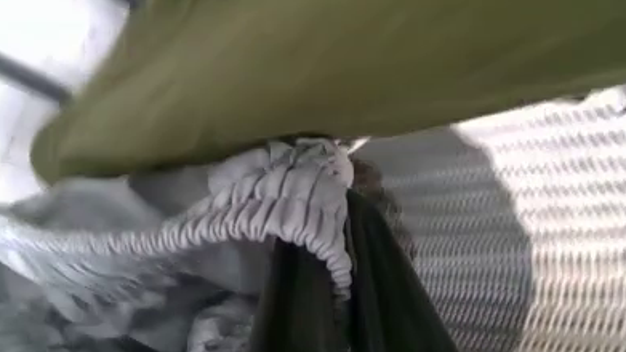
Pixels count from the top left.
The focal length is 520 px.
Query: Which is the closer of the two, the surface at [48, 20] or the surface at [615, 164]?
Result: The surface at [615, 164]
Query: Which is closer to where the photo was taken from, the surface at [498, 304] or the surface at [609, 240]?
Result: The surface at [609, 240]
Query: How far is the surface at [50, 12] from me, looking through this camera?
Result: Roughly 57.7 cm
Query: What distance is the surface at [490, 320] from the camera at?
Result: Roughly 58.0 cm
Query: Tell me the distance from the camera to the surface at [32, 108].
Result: Roughly 56.0 cm
